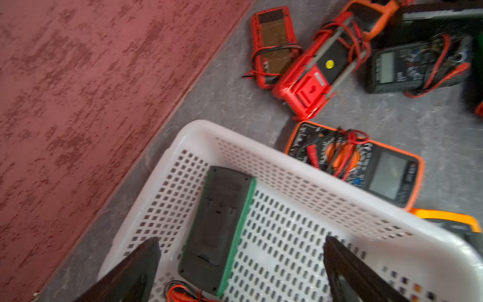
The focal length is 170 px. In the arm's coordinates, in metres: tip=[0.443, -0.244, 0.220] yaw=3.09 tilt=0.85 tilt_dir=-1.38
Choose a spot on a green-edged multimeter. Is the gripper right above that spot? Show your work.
Green-edged multimeter: pixel (216, 229)
Going straight down, the gripper lands at: (272, 225)
Error right in the picture ≈ -0.082 m
Error up in the picture ≈ -0.004 m
Picture right, in the arm's axes = (cos(yaw), sin(yaw)) = (cos(3.09), sin(3.09)) = (-0.999, 0.052)
Picture up, in the arm's axes = (-sin(yaw), cos(yaw)) = (-0.052, -0.999)
Move = error right × picture right + error up × picture up = -0.082 × (-0.999, 0.052) + (-0.004) × (-0.052, -0.999) = (0.082, 0.000) m
New position = tip + move = (0.443, -0.244) + (0.082, 0.000) = (0.525, -0.244) m
Distance to move = √(0.082² + 0.000²) = 0.082 m
Lined up (within 0.02 m)? 0.082 ≥ 0.02, so no
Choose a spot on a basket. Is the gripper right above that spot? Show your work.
Basket: pixel (204, 128)
Going straight down, the gripper lands at: (272, 225)
Error right in the picture ≈ -0.081 m
Error up in the picture ≈ 0.127 m
Picture right, in the arm's axes = (cos(yaw), sin(yaw)) = (cos(3.09), sin(3.09)) = (-0.999, 0.052)
Picture up, in the arm's axes = (-sin(yaw), cos(yaw)) = (-0.052, -0.999)
Move = error right × picture right + error up × picture up = -0.081 × (-0.999, 0.052) + 0.127 × (-0.052, -0.999) = (0.074, -0.131) m
New position = tip + move = (0.443, -0.244) + (0.074, -0.131) = (0.517, -0.375) m
Distance to move = √(0.074² + (-0.131)²) = 0.150 m
Lined up (within 0.02 m)? 0.150 ≥ 0.02, so no
